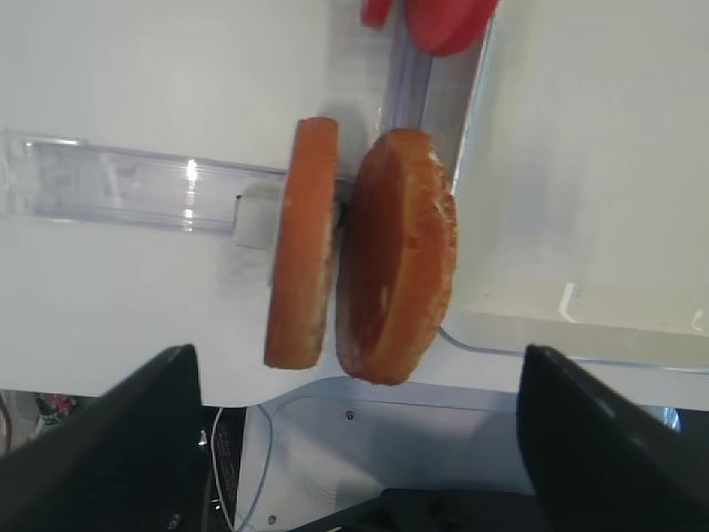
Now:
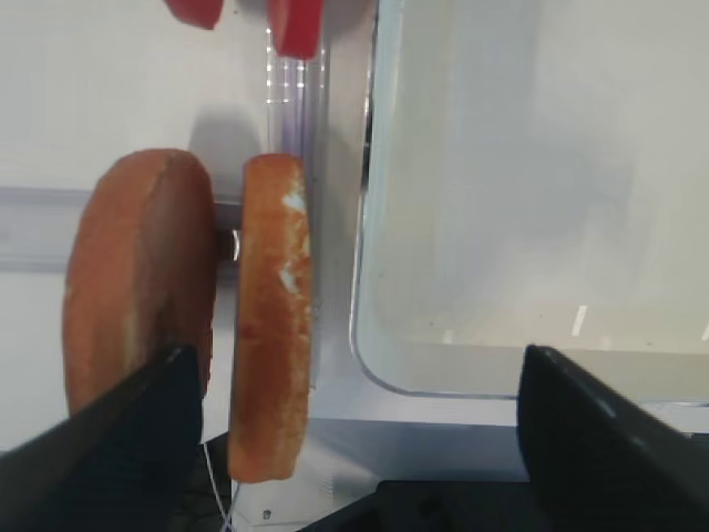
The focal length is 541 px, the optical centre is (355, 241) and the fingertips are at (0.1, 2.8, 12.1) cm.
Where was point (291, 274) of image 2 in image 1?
[441, 204]
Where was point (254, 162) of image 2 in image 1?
[394, 132]
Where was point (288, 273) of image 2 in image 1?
[439, 203]
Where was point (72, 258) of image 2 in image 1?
[289, 181]
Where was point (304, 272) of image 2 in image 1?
[449, 204]
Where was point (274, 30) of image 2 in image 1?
[419, 35]
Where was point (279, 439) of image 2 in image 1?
[421, 330]
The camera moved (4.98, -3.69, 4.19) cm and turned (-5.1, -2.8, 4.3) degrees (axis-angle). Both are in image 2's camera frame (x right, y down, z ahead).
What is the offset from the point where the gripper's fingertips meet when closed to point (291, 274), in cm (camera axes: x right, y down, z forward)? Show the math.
Match in image 1: (441, 204)
Lens distortion: small
Without the rotation = (441, 204) rotated by (5.1, 2.8, -4.3) degrees = (464, 147)
Disparity in x = 464 - 291 = 173 px
Pixels from centre = 464 - 355 = 109 px
Depth = (focal length * move right - pixels from centre * move ahead) / disparity = (541 * 4.98 - 109 * 4.19) / 173 = (2694.18 - 456.71) / 173 = 2237.47 / 173 = 12.9 cm
Right of the camera = (x - centre x) * depth / focal length = (291 - 355) * 12.9 / 541 = -1.5 cm
Down from the camera = (y - centre y) * depth / focal length = (274 - 241) * 12.9 / 541 = 0.8 cm
Offset = (right, down, depth) - fingertips = (-1.5, 0.8, 12.9) - (0.1, 2.8, 12.1) = (-1.6, -2.0, 0.8) cm
Is that point where the fingertips would close? maybe
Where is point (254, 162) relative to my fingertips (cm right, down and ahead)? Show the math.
Match in image 1: (394, 132)
Lens distortion: small
Without the rotation = (394, 132) rotated by (5.1, 2.8, -4.3) degrees = (412, 77)
Disparity in x = 412 - 254 = 158 px
Pixels from centre = 412 - 355 = 57 px
Depth = (focal length * move right - pixels from centre * move ahead) / disparity = (541 * 4.98 - 57 * 4.19) / 158 = (2694.18 - 238.83) / 158 = 2455.35 / 158 = 15.5 cm
Right of the camera = (x - centre x) * depth / focal length = (254 - 355) * 15.5 / 541 = -2.9 cm
Down from the camera = (y - centre y) * depth / focal length = (162 - 241) * 15.5 / 541 = -2.3 cm
Offset = (right, down, depth) - fingertips = (-2.9, -2.3, 15.5) - (0.1, 2.8, 12.1) = (-3.0, -5.1, 3.4) cm
Is that point where the fingertips would close? no
